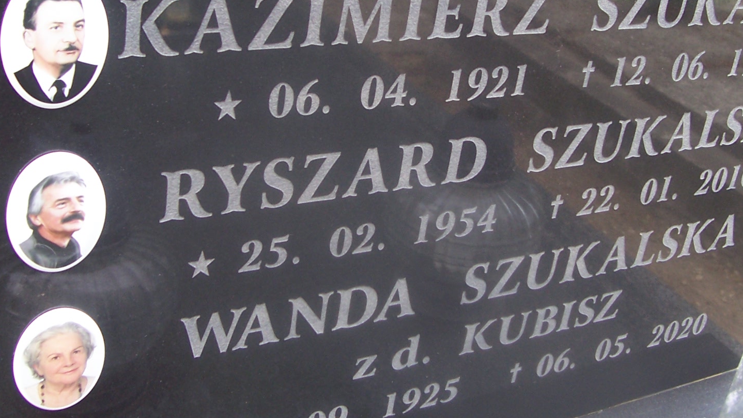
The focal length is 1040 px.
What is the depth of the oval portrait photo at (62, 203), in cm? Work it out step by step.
Edge pixels: (56, 151), (56, 271)
Actual size: about 12.9 cm
Size in pixels = 271 - 151 = 120 px
Distance = focal length * actual size / size in pixels = 1040 * 12.9 / 120 = 111.8 cm
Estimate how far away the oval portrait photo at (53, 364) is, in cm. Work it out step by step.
Edge pixels: (59, 307), (59, 410)
Actual size: about 11.8 cm
Size in pixels = 410 - 307 = 103 px
Distance = focal length * actual size / size in pixels = 1040 * 11.8 / 103 = 119.1 cm
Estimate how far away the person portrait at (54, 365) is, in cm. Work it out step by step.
Edge pixels: (58, 324), (58, 408)
Actual size: about 9.6 cm
Size in pixels = 408 - 324 = 84 px
Distance = focal length * actual size / size in pixels = 1040 * 9.6 / 84 = 118.9 cm
